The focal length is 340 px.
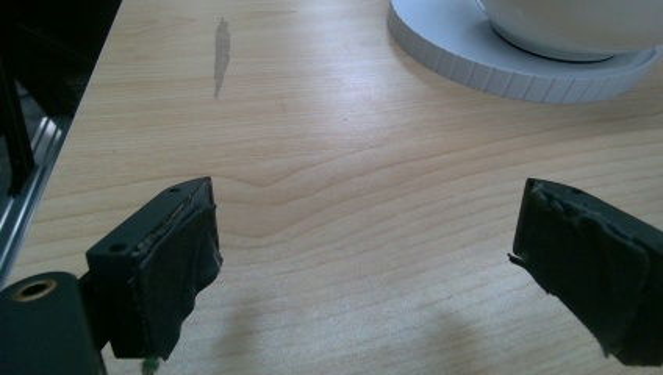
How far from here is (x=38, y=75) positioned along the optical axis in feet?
3.533

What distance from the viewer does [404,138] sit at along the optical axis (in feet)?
0.541

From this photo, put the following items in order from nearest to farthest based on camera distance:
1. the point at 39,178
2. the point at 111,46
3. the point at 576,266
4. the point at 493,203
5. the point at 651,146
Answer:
the point at 576,266
the point at 493,203
the point at 651,146
the point at 111,46
the point at 39,178

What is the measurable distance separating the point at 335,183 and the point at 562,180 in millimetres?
101

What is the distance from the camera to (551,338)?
0.108m

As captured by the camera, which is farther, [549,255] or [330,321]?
[330,321]

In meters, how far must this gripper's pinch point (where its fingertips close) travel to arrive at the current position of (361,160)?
0.047

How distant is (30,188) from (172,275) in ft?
4.138

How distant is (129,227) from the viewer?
6.7cm

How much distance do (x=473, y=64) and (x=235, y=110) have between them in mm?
130

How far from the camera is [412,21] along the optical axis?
0.212 m

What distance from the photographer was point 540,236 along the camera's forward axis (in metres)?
0.082

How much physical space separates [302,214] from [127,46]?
17.4cm

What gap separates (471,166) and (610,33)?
90 mm

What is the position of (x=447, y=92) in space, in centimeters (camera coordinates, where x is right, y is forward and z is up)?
(6.5, 18.9, 5.3)

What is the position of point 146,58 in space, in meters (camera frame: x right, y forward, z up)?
(-0.113, 0.205, 0.079)

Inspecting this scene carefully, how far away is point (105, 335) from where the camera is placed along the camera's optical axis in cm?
6.2

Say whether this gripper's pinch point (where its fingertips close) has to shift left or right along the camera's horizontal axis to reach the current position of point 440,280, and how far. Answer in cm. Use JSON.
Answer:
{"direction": "right", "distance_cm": 2.9}

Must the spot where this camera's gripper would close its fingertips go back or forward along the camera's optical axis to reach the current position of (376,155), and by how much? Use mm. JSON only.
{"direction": "forward", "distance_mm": 44}

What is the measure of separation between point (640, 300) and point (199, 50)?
0.230m

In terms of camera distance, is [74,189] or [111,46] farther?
[111,46]

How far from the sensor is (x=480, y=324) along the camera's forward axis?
11.0cm

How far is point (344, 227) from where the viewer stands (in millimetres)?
132

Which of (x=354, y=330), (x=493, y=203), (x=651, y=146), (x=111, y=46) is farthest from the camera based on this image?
(x=111, y=46)

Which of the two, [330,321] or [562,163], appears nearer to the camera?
[330,321]

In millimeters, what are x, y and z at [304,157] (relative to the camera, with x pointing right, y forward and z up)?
(-13, 156, 14)

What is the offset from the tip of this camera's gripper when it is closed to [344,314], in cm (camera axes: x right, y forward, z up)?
(-0.5, -0.2, -3.4)
